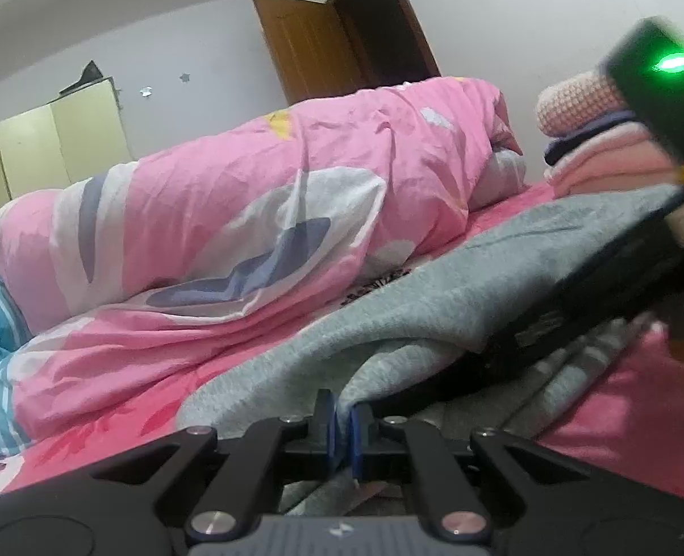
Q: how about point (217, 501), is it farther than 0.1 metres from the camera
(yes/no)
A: no
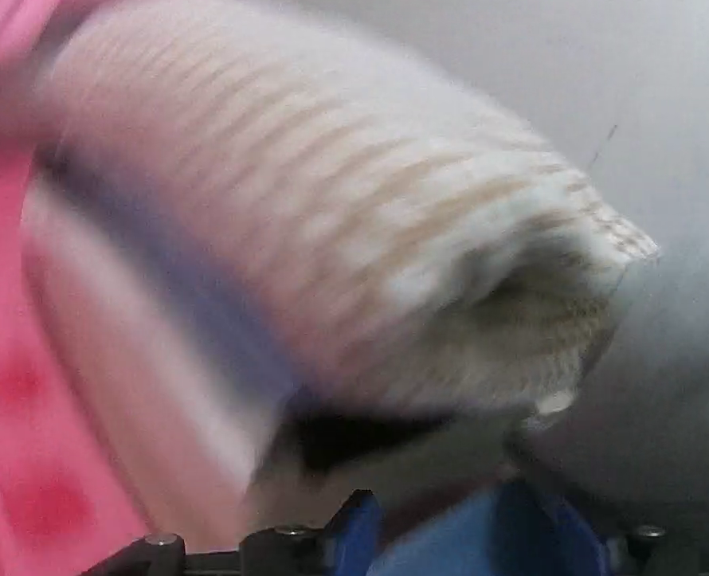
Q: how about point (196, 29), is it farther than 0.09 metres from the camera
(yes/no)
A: yes
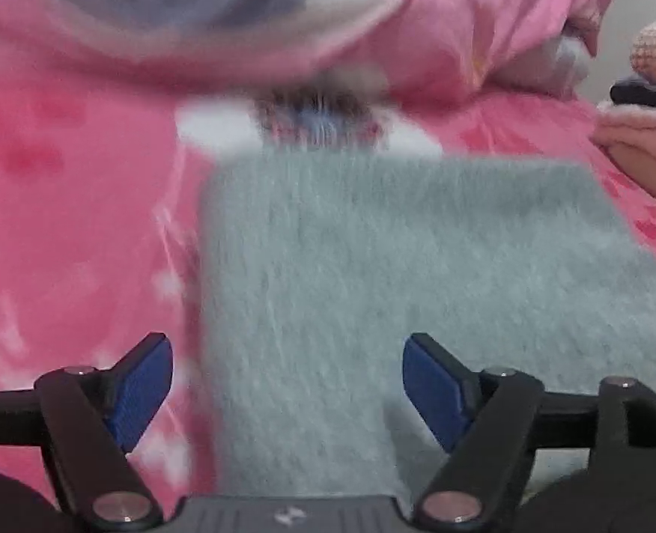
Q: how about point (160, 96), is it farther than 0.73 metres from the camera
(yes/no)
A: no
